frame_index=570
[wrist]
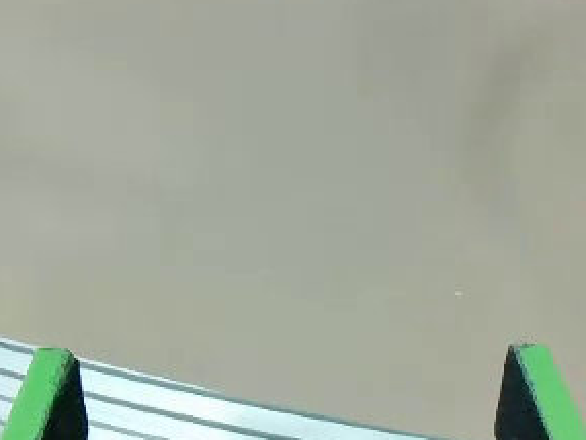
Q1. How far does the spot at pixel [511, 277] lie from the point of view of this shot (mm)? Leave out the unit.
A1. 467

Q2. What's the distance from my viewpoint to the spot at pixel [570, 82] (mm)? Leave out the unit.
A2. 438

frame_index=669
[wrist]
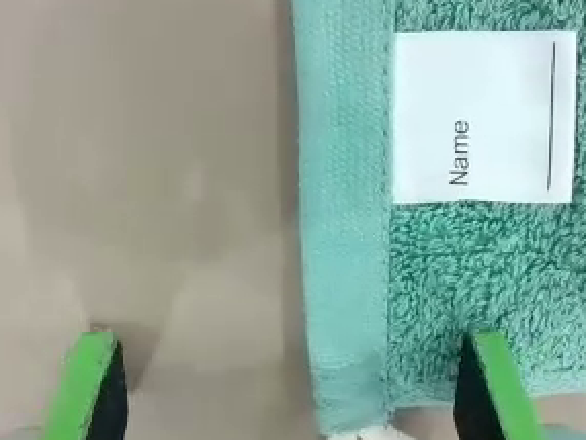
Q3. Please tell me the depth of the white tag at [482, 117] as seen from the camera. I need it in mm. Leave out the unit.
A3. 133

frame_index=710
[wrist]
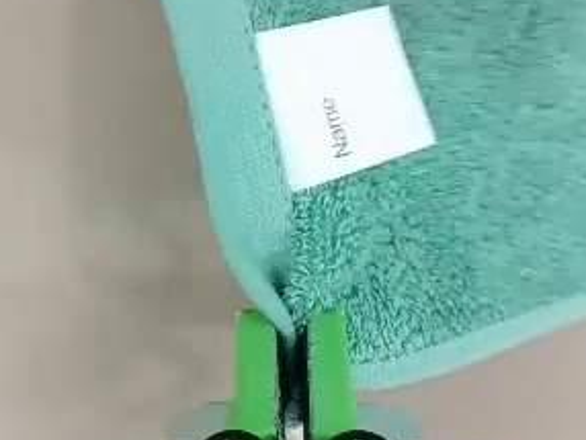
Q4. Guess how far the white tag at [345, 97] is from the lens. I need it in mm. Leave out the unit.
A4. 174

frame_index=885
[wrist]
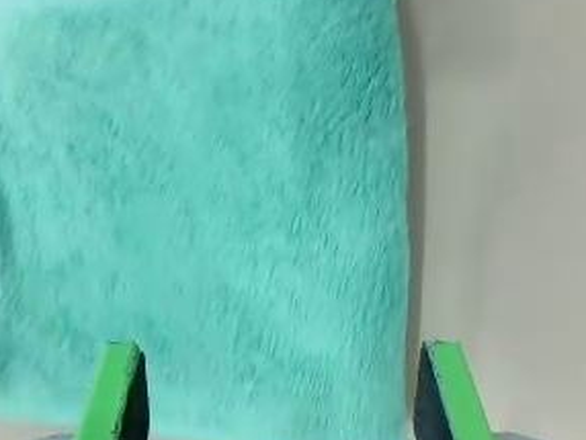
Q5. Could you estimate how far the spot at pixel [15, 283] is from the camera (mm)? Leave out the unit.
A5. 284

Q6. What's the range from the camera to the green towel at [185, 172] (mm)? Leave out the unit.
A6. 248

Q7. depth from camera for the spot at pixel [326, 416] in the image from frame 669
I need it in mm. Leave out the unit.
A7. 159

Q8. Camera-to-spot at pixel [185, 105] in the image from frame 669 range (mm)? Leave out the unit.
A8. 131

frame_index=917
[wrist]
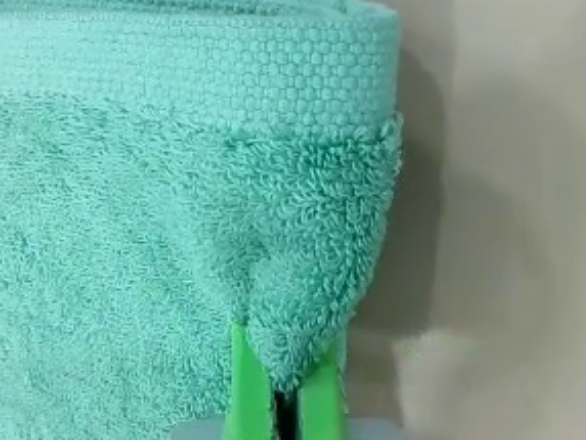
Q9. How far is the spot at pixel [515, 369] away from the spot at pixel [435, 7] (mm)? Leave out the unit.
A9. 80

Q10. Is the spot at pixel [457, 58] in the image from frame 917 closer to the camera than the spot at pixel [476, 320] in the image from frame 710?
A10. yes

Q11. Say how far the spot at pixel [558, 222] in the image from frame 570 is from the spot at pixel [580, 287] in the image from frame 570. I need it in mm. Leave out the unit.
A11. 47

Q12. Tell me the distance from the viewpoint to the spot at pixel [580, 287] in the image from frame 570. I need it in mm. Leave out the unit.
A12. 462

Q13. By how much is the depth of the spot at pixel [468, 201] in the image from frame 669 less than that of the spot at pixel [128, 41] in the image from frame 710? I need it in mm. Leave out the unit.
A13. 31

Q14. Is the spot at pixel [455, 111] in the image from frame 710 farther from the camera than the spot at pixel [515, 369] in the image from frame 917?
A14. yes

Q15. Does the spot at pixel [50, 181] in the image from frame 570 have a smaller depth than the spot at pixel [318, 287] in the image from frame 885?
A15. no

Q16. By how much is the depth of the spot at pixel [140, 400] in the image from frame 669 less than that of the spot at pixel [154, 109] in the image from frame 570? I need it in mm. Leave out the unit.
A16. 321

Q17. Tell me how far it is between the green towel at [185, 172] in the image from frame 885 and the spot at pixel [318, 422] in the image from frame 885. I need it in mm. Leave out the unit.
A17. 98

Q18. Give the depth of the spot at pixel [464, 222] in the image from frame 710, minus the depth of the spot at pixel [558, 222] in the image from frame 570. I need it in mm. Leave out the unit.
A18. -259

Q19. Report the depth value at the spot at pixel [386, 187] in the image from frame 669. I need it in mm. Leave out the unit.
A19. 138

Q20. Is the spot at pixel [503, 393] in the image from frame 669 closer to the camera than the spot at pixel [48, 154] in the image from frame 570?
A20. yes

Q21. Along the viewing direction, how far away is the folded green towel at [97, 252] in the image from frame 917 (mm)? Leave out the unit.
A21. 158

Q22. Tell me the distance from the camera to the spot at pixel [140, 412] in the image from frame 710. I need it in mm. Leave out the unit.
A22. 219

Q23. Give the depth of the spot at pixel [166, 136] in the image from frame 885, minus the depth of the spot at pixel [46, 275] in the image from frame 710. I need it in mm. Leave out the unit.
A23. 52

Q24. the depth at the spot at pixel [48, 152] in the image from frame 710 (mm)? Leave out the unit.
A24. 180

